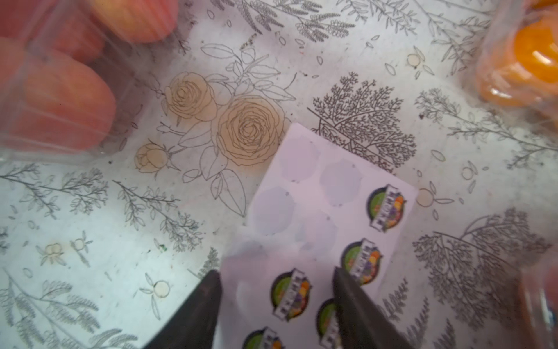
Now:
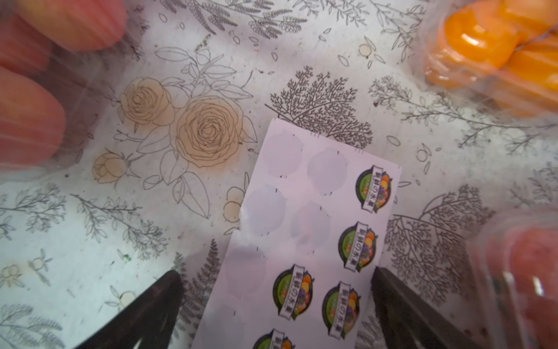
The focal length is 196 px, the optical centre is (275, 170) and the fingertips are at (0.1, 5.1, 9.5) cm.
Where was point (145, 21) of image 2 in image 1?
[193, 17]
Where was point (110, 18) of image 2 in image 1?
[166, 12]
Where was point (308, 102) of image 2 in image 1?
[352, 109]
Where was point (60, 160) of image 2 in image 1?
[105, 147]
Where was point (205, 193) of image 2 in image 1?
[242, 192]
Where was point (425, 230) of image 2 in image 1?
[466, 250]
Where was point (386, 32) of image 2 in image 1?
[436, 42]
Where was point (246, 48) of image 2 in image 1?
[291, 50]
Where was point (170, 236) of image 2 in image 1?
[206, 230]
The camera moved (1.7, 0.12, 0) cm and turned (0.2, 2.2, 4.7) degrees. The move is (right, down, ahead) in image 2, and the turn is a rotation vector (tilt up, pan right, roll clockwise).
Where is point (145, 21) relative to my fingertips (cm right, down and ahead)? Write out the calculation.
In image 1: (193, 17)
Lens distortion: small
Without the rotation = (193, 17) rotated by (-0.2, -2.2, -4.7) degrees = (172, 23)
Parallax in x = 172 - 145 = 27 px
Pixels from centre = 172 - 275 = -103 px
Depth = (focal length * move right - pixels from centre * move ahead) / parallax = (196 * 1.7 - (-103) * 0) / 27 = (333.2 - 0) / 27 = 333.2 / 27 = 12.3 cm
Right of the camera ~ -8.2 cm
Down from the camera ~ -8.7 cm
From the fingertips = (right, down, depth) - fingertips = (-8.2, -8.7, 12.3) - (0.1, 5.1, 9.5) = (-8.3, -13.8, 2.8) cm
Between the fingers? no
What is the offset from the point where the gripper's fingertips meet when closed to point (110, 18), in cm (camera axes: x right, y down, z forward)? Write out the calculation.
In image 1: (166, 12)
Lens distortion: small
Without the rotation = (166, 12) rotated by (-0.2, -2.2, -4.7) degrees = (143, 19)
Parallax in x = 143 - 110 = 33 px
Pixels from centre = 143 - 275 = -132 px
Depth = (focal length * move right - pixels from centre * move ahead) / parallax = (196 * 1.7 - (-132) * 0) / 33 = (333.2 - 0) / 33 = 333.2 / 33 = 10.1 cm
Right of the camera ~ -8.6 cm
Down from the camera ~ -7.3 cm
From the fingertips = (right, down, depth) - fingertips = (-8.6, -7.3, 10.1) - (0.1, 5.1, 9.5) = (-8.7, -12.4, 0.6) cm
Between the fingers? no
